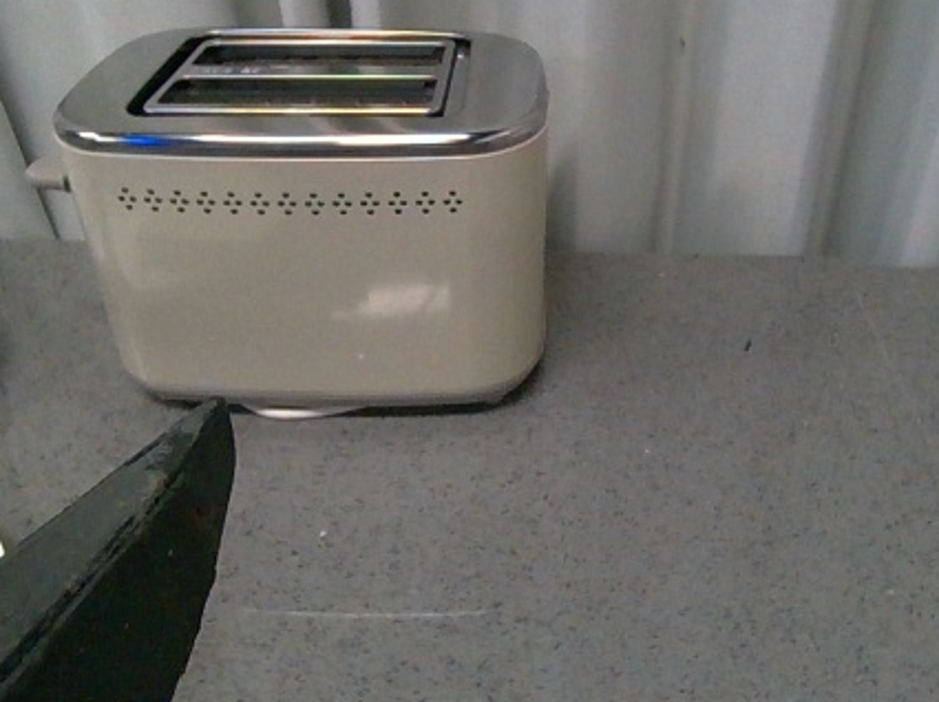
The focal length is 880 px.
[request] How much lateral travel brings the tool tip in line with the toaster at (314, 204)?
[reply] 102mm left
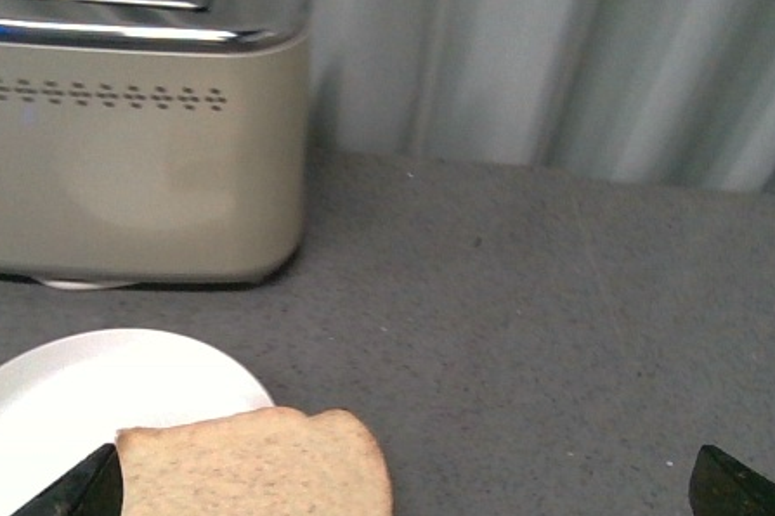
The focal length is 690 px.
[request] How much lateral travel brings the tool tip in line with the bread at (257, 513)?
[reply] 46mm left
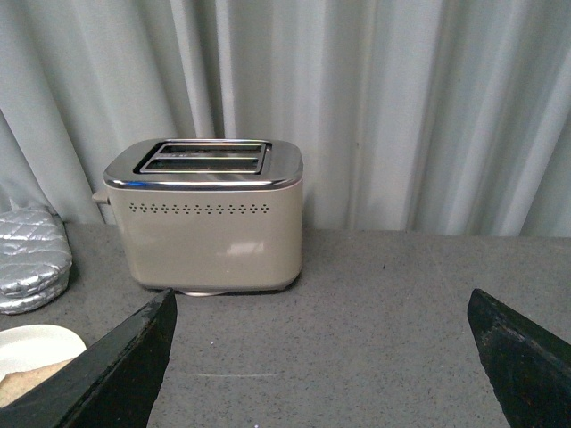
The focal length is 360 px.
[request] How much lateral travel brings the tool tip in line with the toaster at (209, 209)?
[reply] 102mm left
